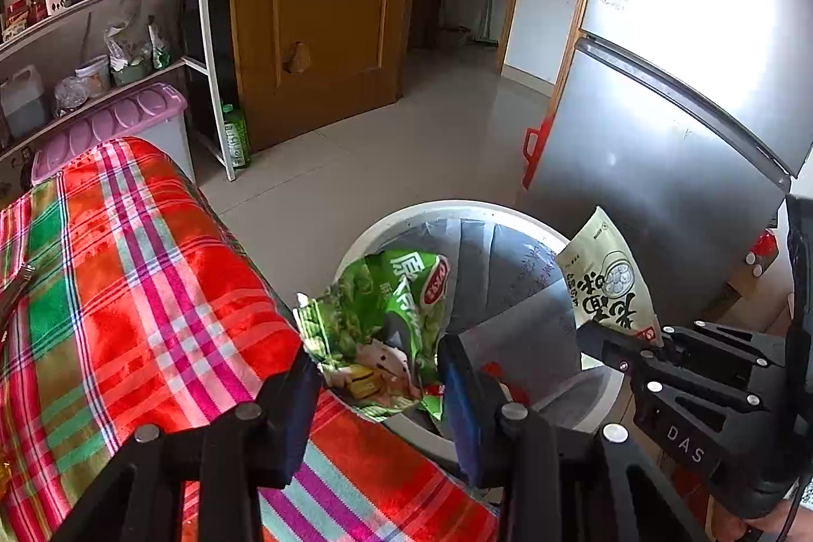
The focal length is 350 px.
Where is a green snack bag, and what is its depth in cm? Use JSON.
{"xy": [372, 330], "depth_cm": 10.3}
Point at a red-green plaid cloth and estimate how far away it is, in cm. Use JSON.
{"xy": [145, 315], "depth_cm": 16.8}
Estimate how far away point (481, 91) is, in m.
1.859
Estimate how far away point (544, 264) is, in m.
0.321
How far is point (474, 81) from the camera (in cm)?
197.5
